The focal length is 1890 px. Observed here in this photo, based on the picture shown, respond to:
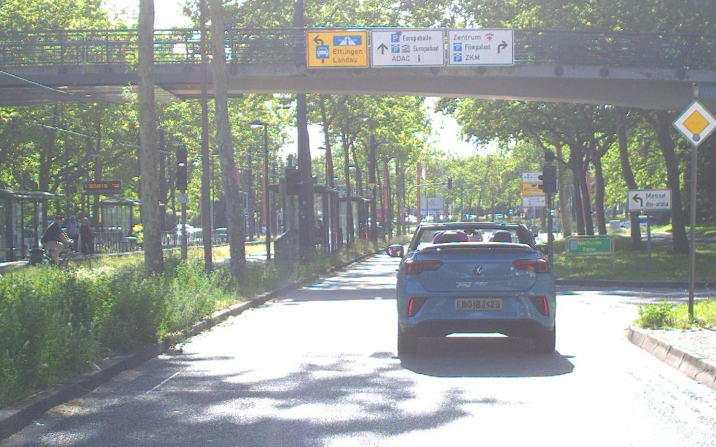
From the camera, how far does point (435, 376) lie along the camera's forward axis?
18.1 meters

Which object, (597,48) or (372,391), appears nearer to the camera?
(372,391)

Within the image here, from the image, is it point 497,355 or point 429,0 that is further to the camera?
point 429,0

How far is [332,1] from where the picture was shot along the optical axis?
6057cm

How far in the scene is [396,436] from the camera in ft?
43.3

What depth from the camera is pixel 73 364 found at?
629 inches

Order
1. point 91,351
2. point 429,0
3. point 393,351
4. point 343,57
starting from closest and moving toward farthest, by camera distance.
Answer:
point 91,351
point 393,351
point 343,57
point 429,0

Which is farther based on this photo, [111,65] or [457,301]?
[111,65]

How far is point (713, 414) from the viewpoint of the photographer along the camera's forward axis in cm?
1476

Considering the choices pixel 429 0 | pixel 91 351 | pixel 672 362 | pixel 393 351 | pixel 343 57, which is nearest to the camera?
pixel 91 351

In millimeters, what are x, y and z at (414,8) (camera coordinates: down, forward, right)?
(-7046, 62265, 1861)

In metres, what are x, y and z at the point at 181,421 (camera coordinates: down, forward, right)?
(1.47, 14.10, -1.32)

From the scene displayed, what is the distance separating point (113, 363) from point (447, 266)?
412 cm

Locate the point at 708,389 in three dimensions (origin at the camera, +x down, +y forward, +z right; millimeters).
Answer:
(1480, 16868, 3144)

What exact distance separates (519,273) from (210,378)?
3759mm

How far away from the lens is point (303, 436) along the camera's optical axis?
13142 millimetres

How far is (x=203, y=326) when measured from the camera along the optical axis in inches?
870

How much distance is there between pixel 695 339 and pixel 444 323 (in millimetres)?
2830

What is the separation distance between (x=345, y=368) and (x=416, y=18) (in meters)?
44.1

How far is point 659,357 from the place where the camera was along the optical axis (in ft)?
66.6

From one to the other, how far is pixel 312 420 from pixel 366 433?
968 mm

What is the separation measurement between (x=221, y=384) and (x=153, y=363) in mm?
2210

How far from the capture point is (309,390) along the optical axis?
16.7 m
